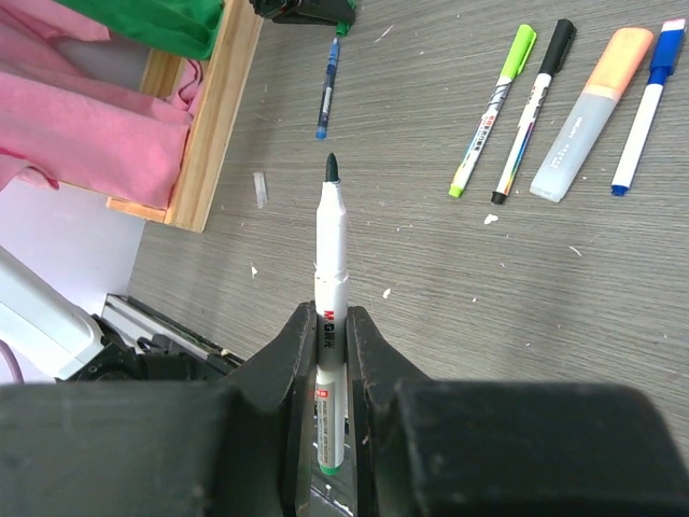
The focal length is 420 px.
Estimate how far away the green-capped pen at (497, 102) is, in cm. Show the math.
Physical size ≈ 14.0 cm
Edges: (456, 197), (530, 27)
Apparent size = √((530 − 456)² + (197 − 27)²) = 185 px
Distance = focal length × physical size ÷ apparent size = 420 × 14.0 ÷ 185 = 31.8 cm
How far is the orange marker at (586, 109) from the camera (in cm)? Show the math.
Physical size ≈ 2.2 cm
Edges: (576, 103), (606, 120)
Apparent size = √((606 − 576)² + (120 − 103)²) = 34 px
Distance = focal length × physical size ÷ apparent size = 420 × 2.2 ÷ 34 = 27.2 cm
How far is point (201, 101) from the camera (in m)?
0.549
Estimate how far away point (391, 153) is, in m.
0.396
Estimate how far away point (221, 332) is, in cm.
51.6
